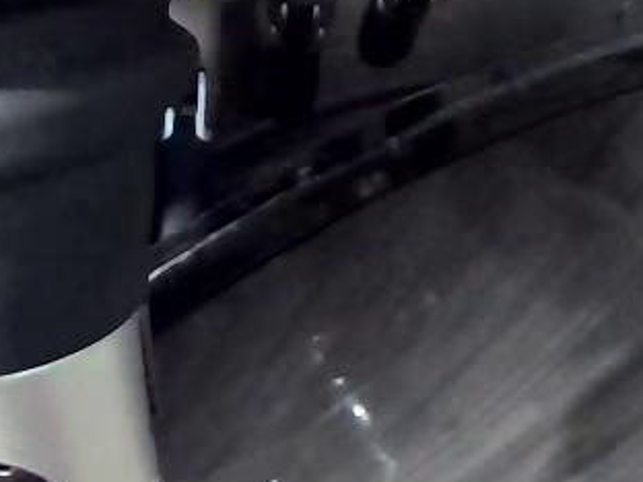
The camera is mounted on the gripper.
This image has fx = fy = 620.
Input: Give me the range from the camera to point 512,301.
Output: Around 0.186 meters.
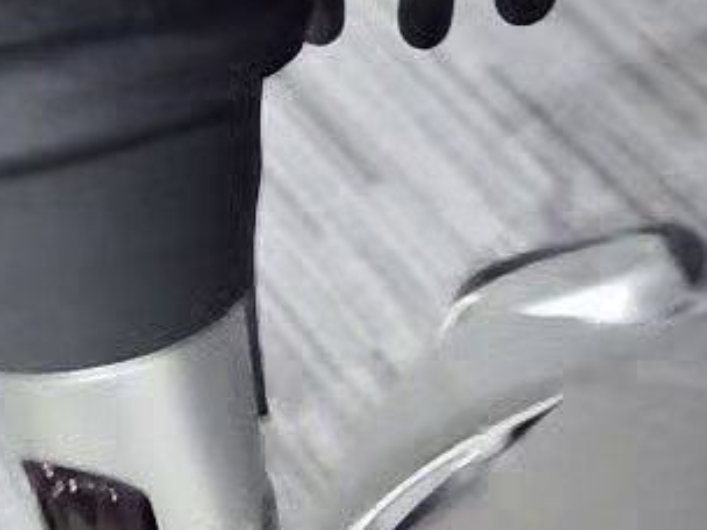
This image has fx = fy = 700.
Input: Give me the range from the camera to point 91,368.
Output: Around 0.069 meters.
